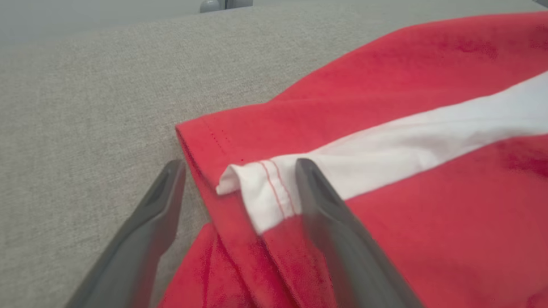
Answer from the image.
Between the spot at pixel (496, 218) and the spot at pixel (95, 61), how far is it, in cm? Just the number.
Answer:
23.7
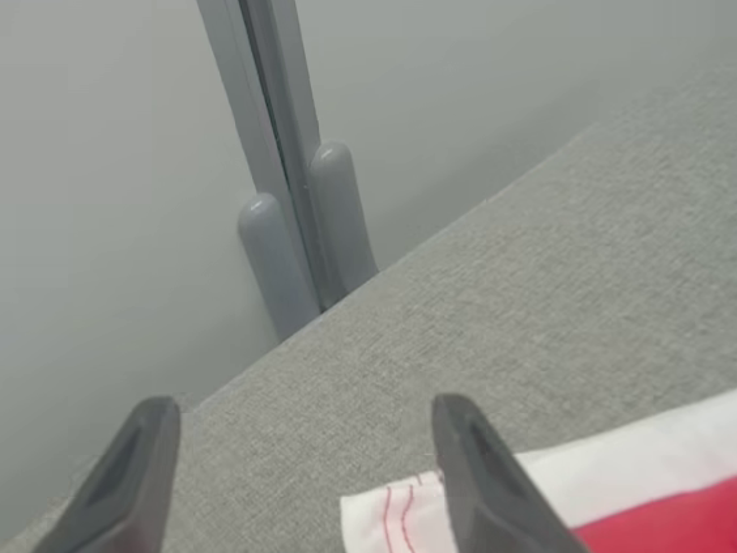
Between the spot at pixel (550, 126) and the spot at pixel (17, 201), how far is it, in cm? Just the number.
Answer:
54.2
